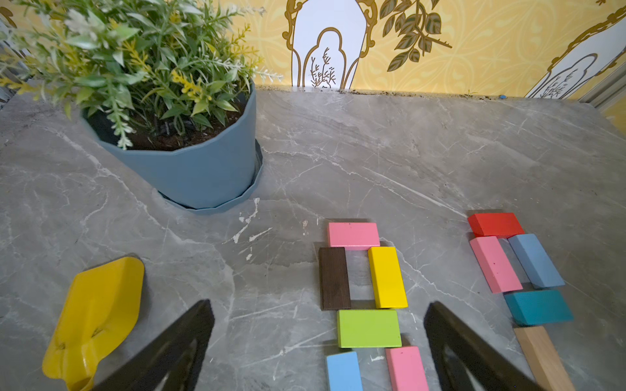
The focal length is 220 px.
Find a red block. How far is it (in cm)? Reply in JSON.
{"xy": [494, 224], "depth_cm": 29.0}
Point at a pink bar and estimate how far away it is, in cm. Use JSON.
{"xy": [495, 263], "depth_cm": 26.5}
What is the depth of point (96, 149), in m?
0.298
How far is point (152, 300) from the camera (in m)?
0.217
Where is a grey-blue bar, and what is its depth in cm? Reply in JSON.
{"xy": [536, 260], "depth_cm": 26.8}
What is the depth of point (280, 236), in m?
0.265
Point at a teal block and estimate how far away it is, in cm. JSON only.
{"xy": [537, 306], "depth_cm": 24.2}
